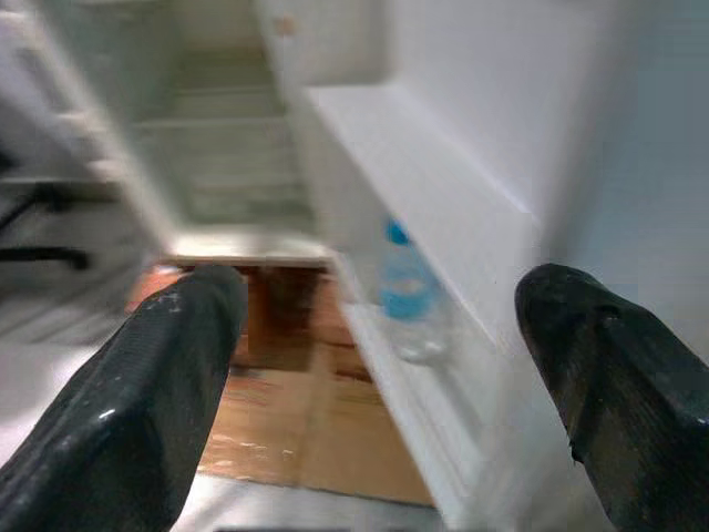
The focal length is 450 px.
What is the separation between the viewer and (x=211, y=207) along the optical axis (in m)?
0.853

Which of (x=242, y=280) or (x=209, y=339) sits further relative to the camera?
(x=242, y=280)

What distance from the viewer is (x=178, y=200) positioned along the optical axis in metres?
0.839

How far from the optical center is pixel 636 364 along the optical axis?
6.4 cm

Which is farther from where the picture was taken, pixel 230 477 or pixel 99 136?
pixel 230 477

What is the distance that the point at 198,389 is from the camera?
0.073 metres

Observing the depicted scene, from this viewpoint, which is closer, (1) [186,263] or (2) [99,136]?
(2) [99,136]

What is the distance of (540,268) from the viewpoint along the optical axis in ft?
0.327

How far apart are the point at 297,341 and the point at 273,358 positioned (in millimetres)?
61

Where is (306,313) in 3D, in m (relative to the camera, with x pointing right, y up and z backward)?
(-0.121, -0.110, -1.009)

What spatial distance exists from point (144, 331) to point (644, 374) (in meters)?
0.072

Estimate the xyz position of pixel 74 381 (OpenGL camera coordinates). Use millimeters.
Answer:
(-40, -16, -62)

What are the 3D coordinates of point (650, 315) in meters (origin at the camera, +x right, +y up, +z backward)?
(0.046, -0.008, -0.072)

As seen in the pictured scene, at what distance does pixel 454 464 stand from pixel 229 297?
1.278 feet

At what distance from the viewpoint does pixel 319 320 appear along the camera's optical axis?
0.800 meters

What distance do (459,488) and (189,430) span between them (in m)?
0.391

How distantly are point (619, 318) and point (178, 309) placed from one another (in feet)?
0.231

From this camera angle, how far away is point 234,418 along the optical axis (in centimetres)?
88.8

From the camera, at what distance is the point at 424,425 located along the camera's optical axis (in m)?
0.446

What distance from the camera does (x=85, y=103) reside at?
2.008ft

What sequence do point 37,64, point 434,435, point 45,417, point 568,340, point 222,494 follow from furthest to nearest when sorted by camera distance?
point 222,494 → point 37,64 → point 434,435 → point 568,340 → point 45,417

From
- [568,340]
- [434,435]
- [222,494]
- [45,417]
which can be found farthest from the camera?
[222,494]
